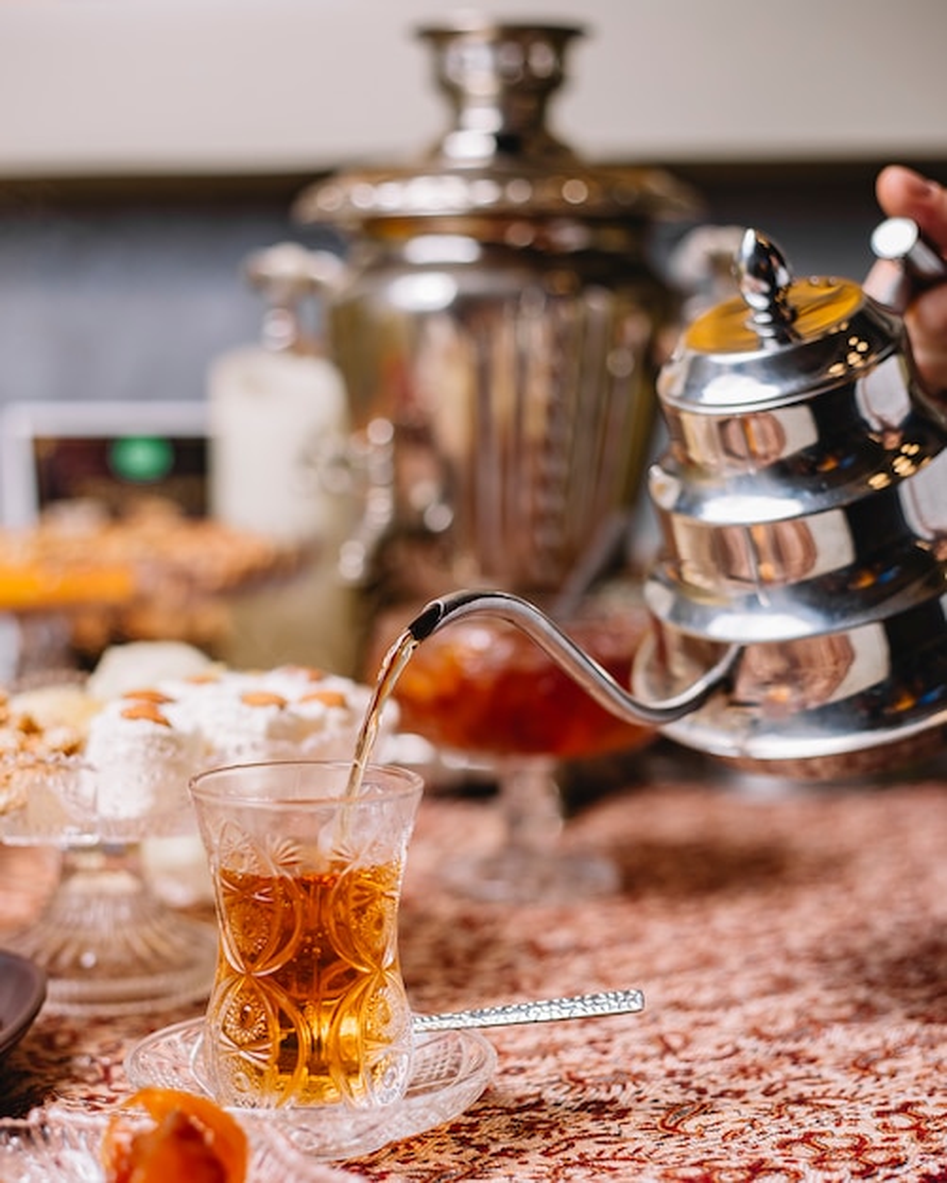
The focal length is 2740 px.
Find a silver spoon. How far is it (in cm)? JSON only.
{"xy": [535, 1011], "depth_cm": 82.7}
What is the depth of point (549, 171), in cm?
124.9
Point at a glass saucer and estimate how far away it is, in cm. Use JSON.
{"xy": [333, 1125], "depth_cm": 78.0}
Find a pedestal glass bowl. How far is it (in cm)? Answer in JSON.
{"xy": [524, 737], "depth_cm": 110.4}
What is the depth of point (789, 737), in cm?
86.9
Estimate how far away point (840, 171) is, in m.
1.47
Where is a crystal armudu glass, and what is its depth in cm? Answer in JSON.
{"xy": [309, 932], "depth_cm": 79.5}
